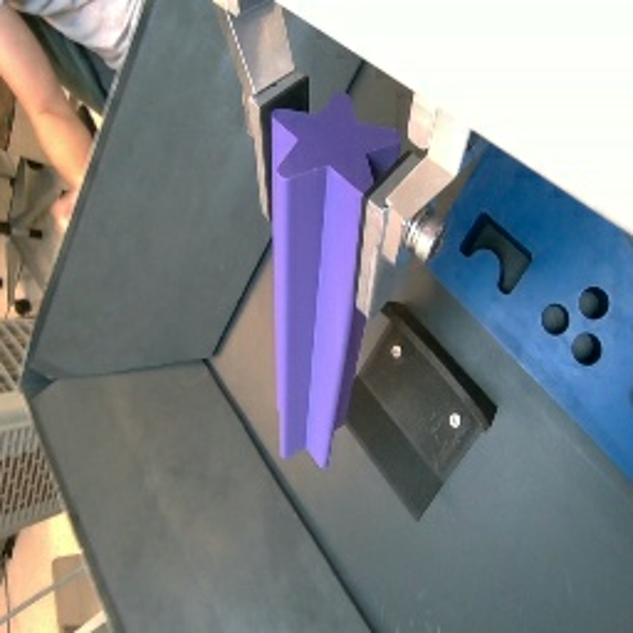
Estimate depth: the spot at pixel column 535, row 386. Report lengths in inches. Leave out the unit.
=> 14
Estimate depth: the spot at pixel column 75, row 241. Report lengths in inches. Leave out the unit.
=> 18
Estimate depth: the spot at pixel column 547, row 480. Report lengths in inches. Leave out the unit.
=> 13
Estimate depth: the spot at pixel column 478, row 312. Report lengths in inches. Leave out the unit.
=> 13
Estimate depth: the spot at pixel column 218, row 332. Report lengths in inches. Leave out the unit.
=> 20
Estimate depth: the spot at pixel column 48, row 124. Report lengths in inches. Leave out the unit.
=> 28
